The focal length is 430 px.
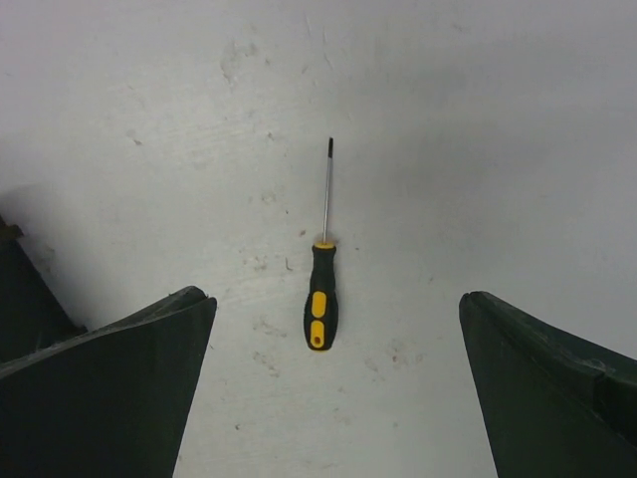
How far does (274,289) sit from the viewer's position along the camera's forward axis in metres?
0.341

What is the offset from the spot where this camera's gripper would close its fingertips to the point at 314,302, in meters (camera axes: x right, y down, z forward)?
(-0.008, 0.028, 0.170)

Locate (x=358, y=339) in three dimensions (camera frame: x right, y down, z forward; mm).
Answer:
(33, 82, 352)

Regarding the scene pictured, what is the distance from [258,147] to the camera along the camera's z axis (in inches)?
12.13

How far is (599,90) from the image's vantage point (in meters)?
0.289

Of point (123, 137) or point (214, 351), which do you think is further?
point (214, 351)

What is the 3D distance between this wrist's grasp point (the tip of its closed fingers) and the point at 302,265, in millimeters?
185

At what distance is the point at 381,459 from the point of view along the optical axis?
0.388 m

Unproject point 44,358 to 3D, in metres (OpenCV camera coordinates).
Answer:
(-0.051, 0.022, 0.083)

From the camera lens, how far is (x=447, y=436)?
1.242ft

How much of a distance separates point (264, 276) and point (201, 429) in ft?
0.515

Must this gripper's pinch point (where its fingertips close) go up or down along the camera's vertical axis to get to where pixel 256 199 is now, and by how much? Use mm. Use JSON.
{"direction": "up", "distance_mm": 47}

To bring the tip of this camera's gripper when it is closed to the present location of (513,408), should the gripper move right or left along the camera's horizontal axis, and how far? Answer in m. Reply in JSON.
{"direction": "right", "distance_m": 0.040}

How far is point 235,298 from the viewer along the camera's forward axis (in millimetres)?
343

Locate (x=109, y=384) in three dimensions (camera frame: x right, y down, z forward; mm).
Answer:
(-39, 28, 84)

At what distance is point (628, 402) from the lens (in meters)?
0.058

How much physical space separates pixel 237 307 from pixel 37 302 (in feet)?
0.463

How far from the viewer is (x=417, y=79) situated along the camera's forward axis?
0.954 ft

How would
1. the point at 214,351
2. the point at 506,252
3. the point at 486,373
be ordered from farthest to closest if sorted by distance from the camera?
the point at 214,351
the point at 506,252
the point at 486,373

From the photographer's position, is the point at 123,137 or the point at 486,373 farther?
the point at 123,137

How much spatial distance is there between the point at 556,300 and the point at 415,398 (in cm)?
14.3

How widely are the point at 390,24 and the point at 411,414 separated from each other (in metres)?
0.311

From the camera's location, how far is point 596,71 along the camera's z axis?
0.285 m

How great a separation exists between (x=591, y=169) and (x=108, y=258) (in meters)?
0.368

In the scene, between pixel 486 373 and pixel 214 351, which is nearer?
pixel 486 373

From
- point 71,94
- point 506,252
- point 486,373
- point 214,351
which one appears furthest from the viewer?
point 214,351

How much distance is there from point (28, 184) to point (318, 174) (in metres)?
0.210
